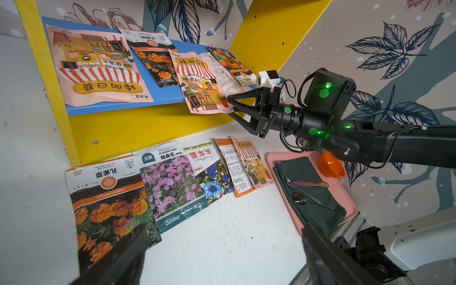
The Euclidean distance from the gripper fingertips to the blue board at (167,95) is 265 mm.
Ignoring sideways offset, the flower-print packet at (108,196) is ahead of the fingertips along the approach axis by 151 mm.
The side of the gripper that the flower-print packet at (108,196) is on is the left.
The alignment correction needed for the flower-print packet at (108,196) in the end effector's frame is 209 mm to the left and 128 mm down.
